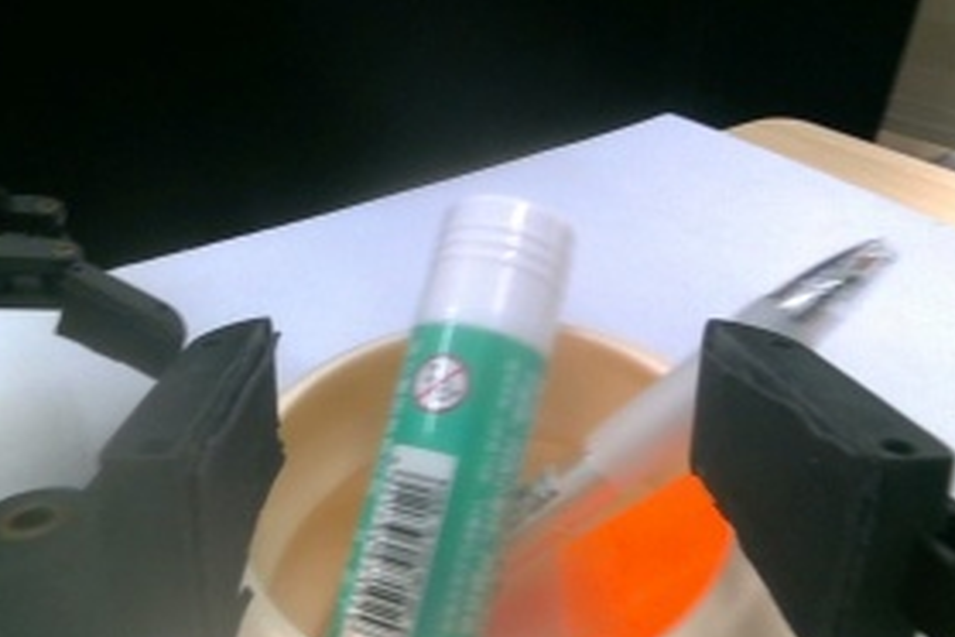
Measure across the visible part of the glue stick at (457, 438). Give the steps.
Actual size: about 2.2 cm
Endpoints: (391, 421), (520, 455)
Size in the image = sqrt((520 - 391)^2 + (455 - 421)^2) = 133 px
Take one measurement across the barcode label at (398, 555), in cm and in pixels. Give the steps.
Actual size: about 1.1 cm
Endpoints: (363, 546), (429, 564)
Size in the image = sqrt((429 - 363)^2 + (564 - 546)^2) = 68 px
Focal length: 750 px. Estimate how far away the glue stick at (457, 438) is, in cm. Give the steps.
Depth = focal length * actual size / size in the image = 750 * 2.2 / 133 = 12.4 cm
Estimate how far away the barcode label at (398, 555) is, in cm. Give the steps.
Depth = focal length * actual size / size in the image = 750 * 1.1 / 68 = 12.1 cm
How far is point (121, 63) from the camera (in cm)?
64.1
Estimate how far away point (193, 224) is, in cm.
73.6
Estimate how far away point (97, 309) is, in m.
0.209
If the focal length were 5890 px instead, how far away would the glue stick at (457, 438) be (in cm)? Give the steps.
Depth = focal length * actual size / size in the image = 5890 * 2.2 / 133 = 97.4 cm
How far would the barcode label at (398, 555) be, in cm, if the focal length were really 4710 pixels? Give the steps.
Depth = focal length * actual size / size in the image = 4710 * 1.1 / 68 = 76.2 cm
